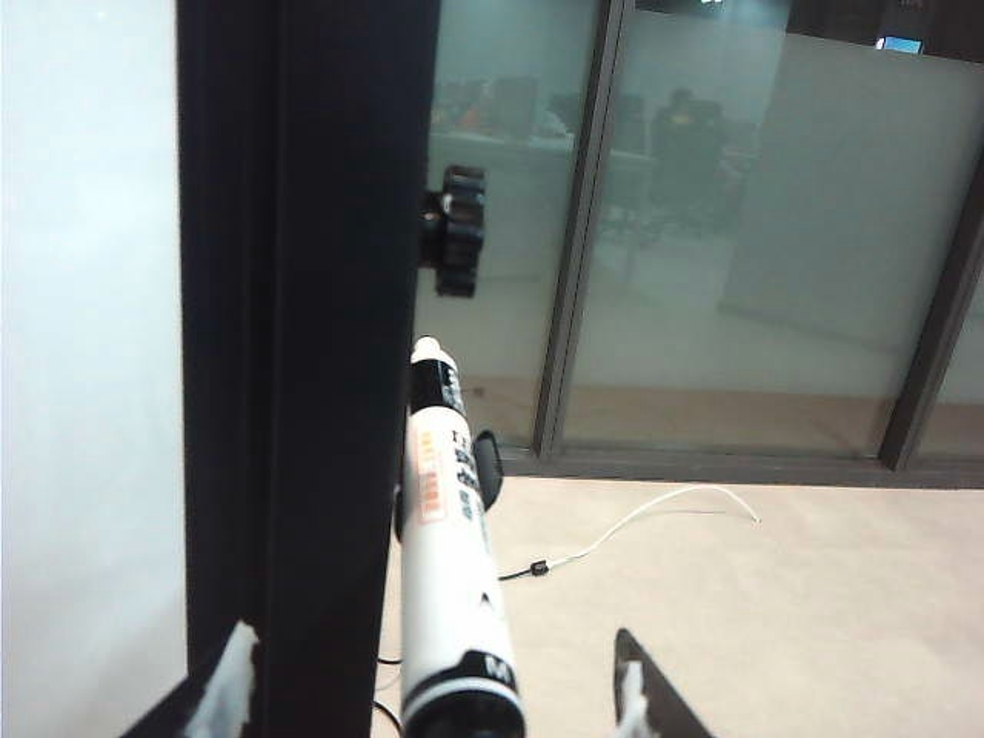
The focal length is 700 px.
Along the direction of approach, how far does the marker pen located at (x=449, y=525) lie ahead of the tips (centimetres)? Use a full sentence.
Projected onto the approach axis, the distance from the fingertips to the marker pen located at (x=449, y=525) comes to 2.1cm.
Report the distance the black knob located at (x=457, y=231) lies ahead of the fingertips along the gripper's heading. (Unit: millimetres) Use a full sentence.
The approach depth from the fingertips to the black knob located at (x=457, y=231) is about 43mm.
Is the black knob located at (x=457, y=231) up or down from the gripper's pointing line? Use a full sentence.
For pointing at the black knob located at (x=457, y=231), the required vertical shift in the end effector's frame is up.
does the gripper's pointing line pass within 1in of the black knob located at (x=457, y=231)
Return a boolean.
False
